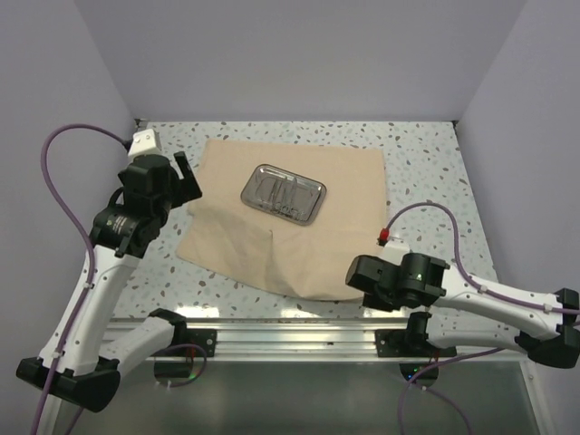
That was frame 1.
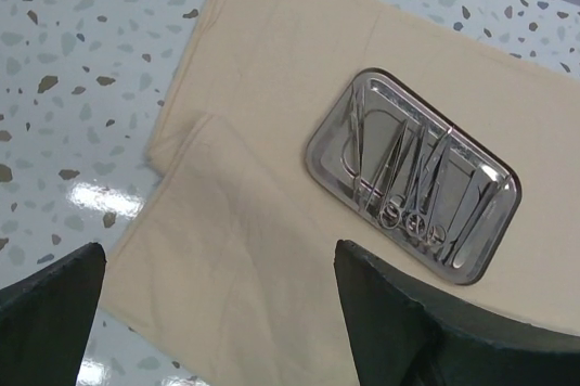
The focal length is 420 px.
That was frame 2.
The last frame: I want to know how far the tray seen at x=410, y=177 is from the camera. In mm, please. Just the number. 486
